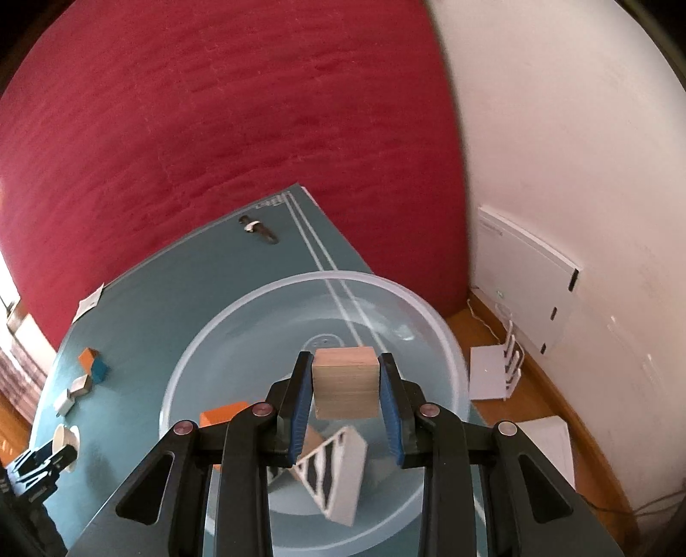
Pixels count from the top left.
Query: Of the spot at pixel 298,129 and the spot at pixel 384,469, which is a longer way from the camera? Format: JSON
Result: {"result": "spot at pixel 298,129"}
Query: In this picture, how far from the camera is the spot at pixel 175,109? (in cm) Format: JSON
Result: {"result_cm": 40.9}
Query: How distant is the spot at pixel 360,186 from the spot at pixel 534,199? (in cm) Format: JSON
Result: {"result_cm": 46.1}
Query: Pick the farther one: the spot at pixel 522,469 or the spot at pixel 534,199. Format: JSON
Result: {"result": "spot at pixel 534,199"}
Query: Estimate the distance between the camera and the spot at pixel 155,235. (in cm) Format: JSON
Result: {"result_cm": 55.5}
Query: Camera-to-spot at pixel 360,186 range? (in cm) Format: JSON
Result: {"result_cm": 65.4}
